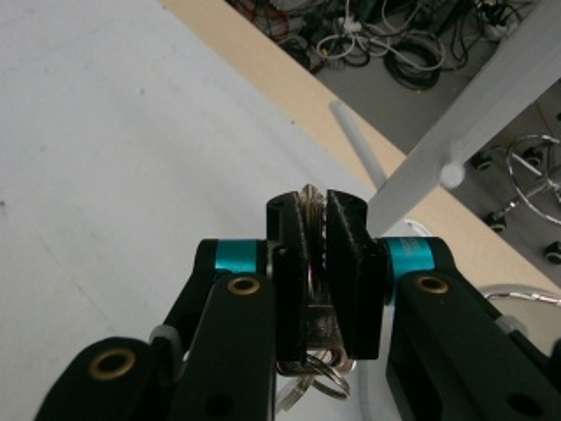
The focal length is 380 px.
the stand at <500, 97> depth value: 0.12m.
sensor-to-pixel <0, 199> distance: 0.30m.
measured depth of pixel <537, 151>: 1.29m.
